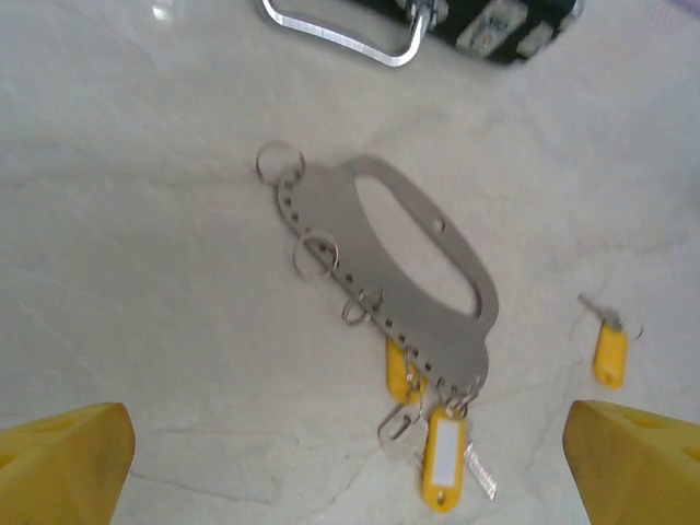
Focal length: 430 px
To wedge a folded napkin into the gap between the small key at (x=610, y=347) and the metal handle, which side of the small key at (x=610, y=347) should it go against, from the camera's view: right or left? Left
To increase the gap between the metal handle and the small key at (x=610, y=347) by moving only the metal handle, do I sweep it left or right in the image? Left
